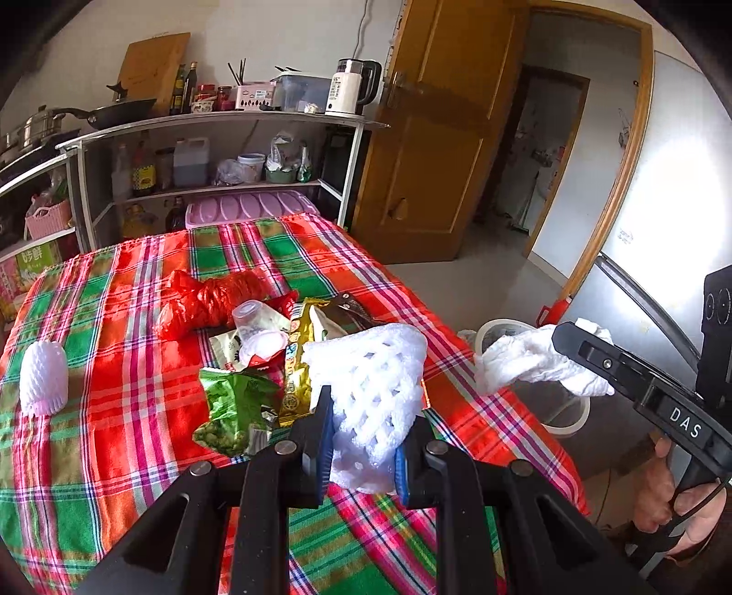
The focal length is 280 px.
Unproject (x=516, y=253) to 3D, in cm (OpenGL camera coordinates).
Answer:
(146.9, 63.7, -235.4)

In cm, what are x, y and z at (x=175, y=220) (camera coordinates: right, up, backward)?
(-84.2, 44.8, -100.5)

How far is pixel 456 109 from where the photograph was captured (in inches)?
39.98

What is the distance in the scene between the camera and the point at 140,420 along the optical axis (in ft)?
0.530

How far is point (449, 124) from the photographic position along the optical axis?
1.068 meters

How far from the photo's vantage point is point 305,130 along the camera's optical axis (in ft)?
3.628

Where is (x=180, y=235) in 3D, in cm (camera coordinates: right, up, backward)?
(-28.8, 13.5, -36.3)

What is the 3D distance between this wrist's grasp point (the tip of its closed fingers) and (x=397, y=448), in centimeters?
4.8

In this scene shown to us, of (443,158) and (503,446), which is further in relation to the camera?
(443,158)

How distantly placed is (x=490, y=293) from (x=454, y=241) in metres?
0.392

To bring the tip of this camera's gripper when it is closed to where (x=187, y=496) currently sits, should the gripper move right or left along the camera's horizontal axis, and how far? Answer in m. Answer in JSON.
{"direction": "left", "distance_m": 0.046}

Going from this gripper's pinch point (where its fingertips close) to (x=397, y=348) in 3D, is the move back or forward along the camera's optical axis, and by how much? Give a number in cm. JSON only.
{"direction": "back", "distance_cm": 2.9}

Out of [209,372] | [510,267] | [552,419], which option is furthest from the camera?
[510,267]

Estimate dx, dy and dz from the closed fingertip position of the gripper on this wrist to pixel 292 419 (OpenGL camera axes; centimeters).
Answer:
(-5.3, -4.0, -6.9)

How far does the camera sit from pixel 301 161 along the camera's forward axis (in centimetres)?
109.6

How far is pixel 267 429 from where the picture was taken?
183 mm

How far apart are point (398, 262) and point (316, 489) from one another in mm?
1537

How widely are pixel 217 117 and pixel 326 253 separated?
2.420 feet

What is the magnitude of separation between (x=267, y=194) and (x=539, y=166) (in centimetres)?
352.2

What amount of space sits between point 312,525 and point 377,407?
128 mm

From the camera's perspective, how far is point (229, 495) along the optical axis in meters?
0.063

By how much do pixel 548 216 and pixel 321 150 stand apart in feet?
6.807

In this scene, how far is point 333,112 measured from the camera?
0.777m

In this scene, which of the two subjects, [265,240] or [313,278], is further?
[265,240]

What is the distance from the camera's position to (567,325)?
13.1cm

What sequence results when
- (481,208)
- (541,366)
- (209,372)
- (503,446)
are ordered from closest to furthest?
(541,366)
(209,372)
(503,446)
(481,208)

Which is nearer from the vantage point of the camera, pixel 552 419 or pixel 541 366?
pixel 541 366
